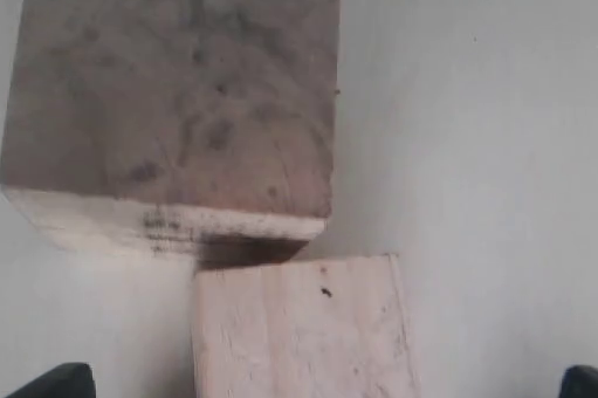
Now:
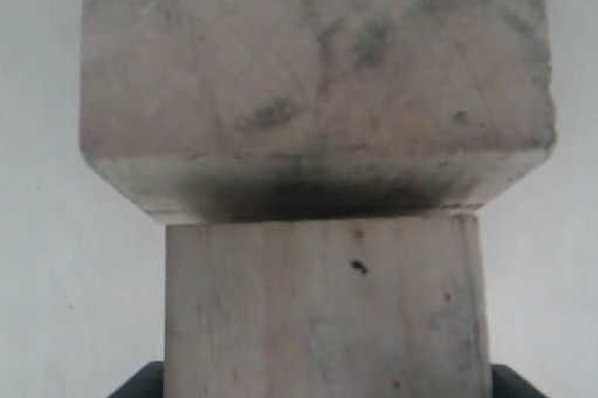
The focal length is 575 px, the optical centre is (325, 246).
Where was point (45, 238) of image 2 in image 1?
out of view
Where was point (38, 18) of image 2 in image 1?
out of view
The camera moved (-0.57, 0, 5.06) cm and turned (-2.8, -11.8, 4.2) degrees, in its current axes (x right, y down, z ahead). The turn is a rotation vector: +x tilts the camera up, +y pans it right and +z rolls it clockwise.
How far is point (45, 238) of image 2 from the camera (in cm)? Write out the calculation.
Match in image 1: out of view, so can't triangulate
Depth by eye: about 16.8 cm
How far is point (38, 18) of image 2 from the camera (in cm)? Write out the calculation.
Match in image 1: out of view, so can't triangulate
Depth by eye: about 17.8 cm
